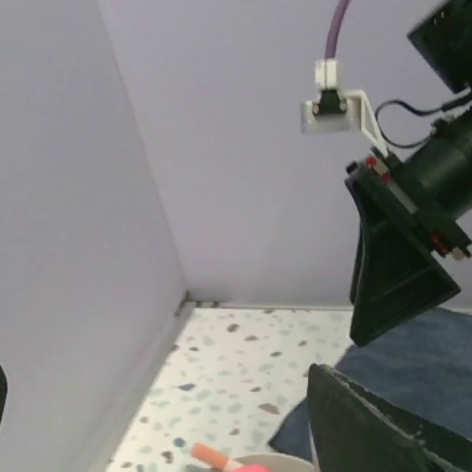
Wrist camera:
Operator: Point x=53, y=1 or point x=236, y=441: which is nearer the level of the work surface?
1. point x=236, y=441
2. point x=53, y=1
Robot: 1.
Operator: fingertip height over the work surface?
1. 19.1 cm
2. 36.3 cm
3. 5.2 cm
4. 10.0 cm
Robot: 2.
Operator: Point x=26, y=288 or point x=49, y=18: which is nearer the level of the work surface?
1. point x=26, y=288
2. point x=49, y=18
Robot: 1.
